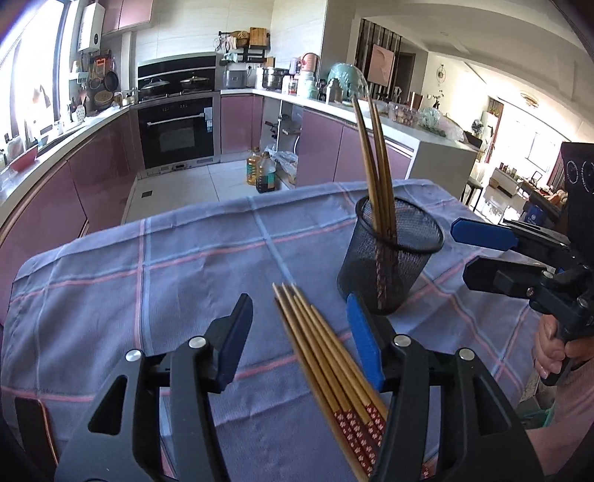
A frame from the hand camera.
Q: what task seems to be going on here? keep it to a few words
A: putting chopsticks into a holder
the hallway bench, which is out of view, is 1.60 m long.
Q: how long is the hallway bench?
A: the hallway bench is 1.60 m long.
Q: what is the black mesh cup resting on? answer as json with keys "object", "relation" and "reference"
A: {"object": "black mesh cup", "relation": "on", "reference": "table with a checked cloth"}
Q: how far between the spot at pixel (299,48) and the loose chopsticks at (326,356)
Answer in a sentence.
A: The spot at pixel (299,48) and the loose chopsticks at (326,356) sit about 2.30 m from each other.
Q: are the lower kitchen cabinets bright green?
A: no, the lower cabinets are purple.
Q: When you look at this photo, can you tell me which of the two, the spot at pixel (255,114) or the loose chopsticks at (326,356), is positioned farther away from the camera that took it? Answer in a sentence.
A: Of the spot at pixel (255,114) and the loose chopsticks at (326,356), the one with the larger depth is the spot at pixel (255,114).
